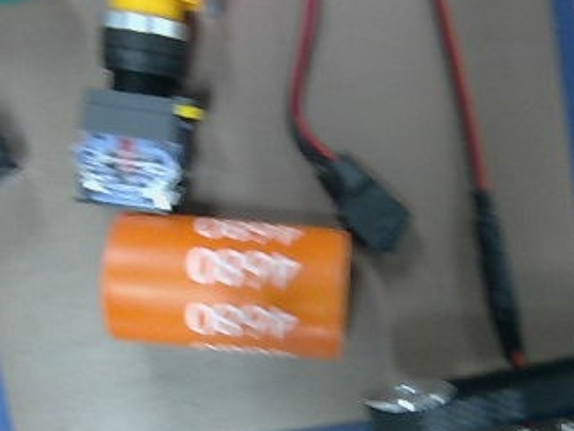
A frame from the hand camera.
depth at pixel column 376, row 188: 30.2 centimetres
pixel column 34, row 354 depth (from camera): 32.0 centimetres
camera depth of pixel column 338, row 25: 31.4 centimetres
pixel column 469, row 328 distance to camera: 31.3 centimetres
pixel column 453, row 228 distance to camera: 31.3 centimetres
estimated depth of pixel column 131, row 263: 27.5 centimetres
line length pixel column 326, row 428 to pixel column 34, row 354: 11.7 centimetres
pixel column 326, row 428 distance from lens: 31.5 centimetres
